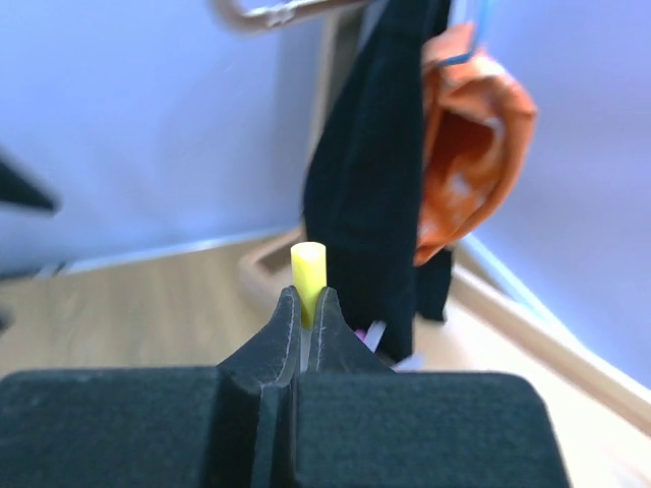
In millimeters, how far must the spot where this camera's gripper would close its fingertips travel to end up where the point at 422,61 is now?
145

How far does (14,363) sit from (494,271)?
2.261ft

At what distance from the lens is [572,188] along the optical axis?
0.553 metres

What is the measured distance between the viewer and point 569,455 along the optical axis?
44.4 cm

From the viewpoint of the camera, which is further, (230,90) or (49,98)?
(230,90)

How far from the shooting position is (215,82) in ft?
1.671

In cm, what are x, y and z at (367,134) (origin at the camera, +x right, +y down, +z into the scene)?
(2.3, -6.5, 23.3)

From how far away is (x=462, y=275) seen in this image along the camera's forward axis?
0.576m

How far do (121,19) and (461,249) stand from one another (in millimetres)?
599

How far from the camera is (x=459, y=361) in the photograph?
51.9 centimetres

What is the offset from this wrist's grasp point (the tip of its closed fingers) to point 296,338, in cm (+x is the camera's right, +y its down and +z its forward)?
(-0.2, 0.3, -5.1)

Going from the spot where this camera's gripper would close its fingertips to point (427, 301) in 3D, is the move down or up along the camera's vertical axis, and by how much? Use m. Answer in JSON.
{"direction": "down", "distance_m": 0.058}

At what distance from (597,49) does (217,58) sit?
47.2 cm

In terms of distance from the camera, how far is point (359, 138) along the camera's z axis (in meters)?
0.235

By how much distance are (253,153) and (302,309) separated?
1.705 feet

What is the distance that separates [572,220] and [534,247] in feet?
0.257

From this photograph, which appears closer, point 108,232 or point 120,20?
point 120,20

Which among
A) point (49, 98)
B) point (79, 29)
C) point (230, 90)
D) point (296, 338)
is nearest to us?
point (296, 338)

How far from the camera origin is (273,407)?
5.2cm

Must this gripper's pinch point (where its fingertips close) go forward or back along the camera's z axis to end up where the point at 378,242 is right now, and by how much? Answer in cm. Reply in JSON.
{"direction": "forward", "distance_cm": 12.7}

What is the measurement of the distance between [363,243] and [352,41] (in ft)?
0.838

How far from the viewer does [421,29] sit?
7.97 inches

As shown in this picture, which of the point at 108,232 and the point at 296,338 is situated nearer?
the point at 296,338

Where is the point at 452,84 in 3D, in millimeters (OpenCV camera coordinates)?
(83, -108, 265)

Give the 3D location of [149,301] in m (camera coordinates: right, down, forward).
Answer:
(-0.240, 0.074, 0.531)

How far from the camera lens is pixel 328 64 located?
1.391 feet

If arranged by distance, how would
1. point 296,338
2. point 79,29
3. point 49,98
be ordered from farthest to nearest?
point 49,98 → point 79,29 → point 296,338
